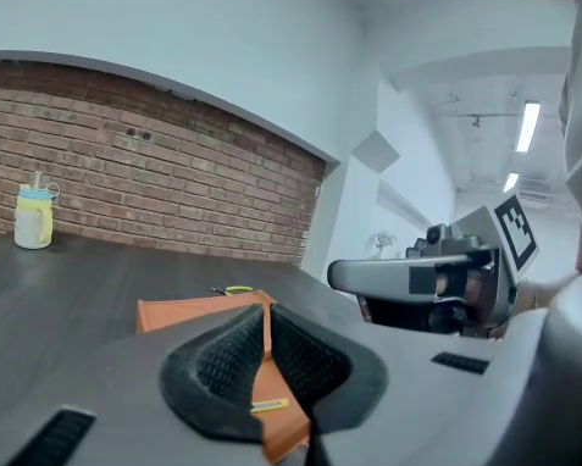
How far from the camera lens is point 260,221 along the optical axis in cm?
101.0

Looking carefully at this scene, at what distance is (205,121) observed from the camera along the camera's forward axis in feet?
2.31

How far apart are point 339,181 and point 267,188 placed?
45.9 cm

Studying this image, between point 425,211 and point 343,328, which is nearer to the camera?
point 343,328

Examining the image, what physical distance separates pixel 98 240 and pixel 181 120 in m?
0.61

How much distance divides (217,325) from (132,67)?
0.89 m

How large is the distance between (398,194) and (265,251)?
149.9cm

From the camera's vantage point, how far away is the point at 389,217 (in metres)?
1.98

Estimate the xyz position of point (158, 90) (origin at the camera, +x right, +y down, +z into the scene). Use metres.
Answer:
(-0.559, -0.617, 0.532)

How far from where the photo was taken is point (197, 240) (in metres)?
0.82

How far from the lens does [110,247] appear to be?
17.44 inches

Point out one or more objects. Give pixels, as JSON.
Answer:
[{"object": "utility knife", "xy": [269, 404]}]

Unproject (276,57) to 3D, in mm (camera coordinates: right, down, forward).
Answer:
(-43, -884, 699)

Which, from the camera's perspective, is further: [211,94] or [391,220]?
[391,220]

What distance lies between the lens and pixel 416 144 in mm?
1937

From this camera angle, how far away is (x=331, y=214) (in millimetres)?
1147

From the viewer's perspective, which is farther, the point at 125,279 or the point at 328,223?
the point at 328,223

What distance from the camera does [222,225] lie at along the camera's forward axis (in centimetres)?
88.0
